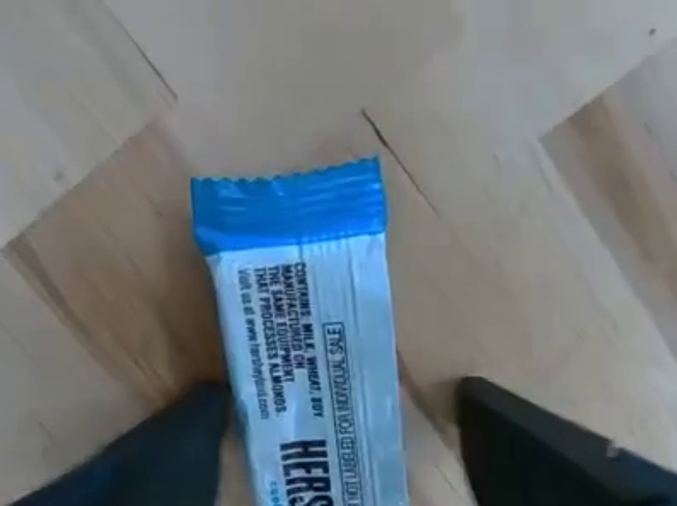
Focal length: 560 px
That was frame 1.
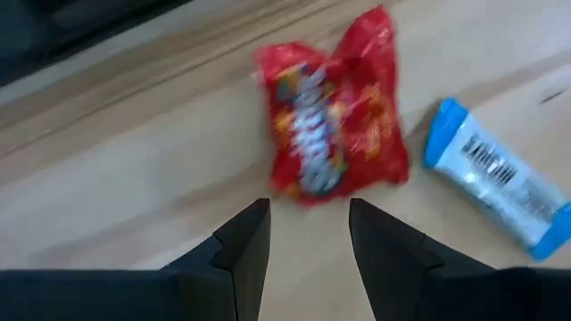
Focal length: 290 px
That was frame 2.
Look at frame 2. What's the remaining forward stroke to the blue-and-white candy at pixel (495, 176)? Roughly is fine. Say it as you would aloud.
Three centimetres
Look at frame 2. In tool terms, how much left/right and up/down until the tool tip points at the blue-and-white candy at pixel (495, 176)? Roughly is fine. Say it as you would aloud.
Nine centimetres to the right / zero centimetres up
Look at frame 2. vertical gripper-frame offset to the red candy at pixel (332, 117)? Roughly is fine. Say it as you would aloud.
Three centimetres up
